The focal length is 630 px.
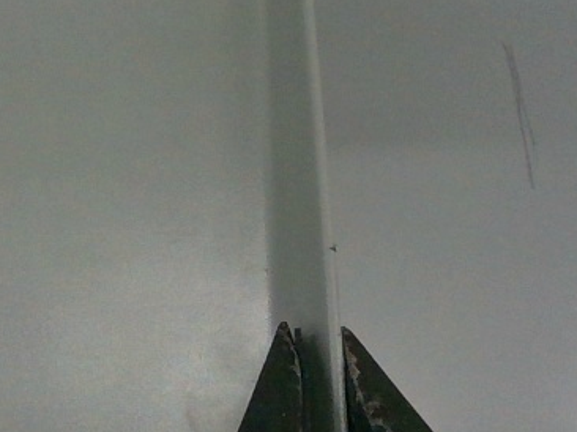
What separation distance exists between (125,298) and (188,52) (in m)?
0.056

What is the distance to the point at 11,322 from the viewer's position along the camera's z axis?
4.16 inches

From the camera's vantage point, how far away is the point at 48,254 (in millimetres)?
111

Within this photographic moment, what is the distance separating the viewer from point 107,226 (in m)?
0.114

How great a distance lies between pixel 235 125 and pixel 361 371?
0.058 metres

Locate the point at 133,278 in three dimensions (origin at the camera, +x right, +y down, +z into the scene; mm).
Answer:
(-28, 11, 111)

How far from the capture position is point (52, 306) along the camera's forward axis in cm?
10.7

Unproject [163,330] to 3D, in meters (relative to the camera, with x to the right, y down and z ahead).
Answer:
(-0.022, 0.020, 0.108)

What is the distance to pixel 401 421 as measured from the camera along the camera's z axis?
0.079m

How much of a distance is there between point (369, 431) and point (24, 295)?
2.56 inches

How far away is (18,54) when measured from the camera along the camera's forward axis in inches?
5.07

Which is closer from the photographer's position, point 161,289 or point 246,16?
point 161,289

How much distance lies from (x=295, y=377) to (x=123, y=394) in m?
0.035

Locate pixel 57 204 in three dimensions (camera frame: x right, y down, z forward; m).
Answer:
(-0.043, -0.002, 0.115)

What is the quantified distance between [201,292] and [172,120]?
0.120 ft

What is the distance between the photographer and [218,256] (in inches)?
4.48

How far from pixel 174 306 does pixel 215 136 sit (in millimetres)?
36

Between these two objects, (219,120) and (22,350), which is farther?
(219,120)

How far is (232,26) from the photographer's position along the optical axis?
13.7cm

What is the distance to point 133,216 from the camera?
116 millimetres
